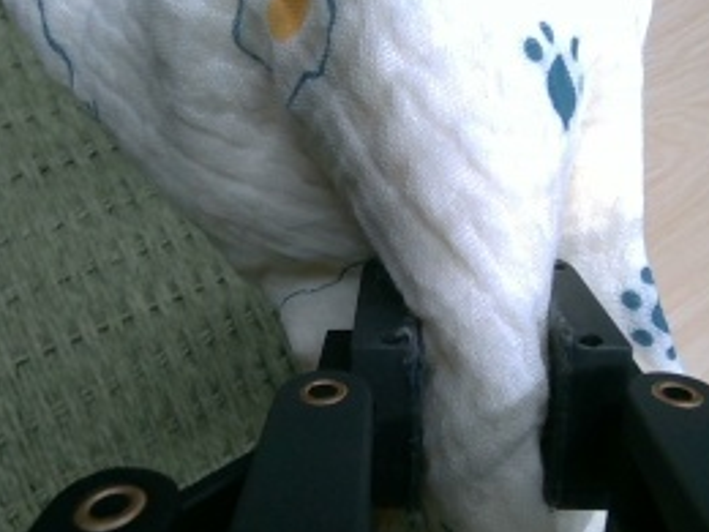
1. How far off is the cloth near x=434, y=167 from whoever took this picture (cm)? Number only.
7.5
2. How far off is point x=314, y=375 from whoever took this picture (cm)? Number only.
7.6
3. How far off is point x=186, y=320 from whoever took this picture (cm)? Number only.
26.7
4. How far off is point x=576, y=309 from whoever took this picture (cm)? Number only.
8.2
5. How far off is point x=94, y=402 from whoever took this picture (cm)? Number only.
24.8
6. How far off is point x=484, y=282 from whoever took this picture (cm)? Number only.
7.6
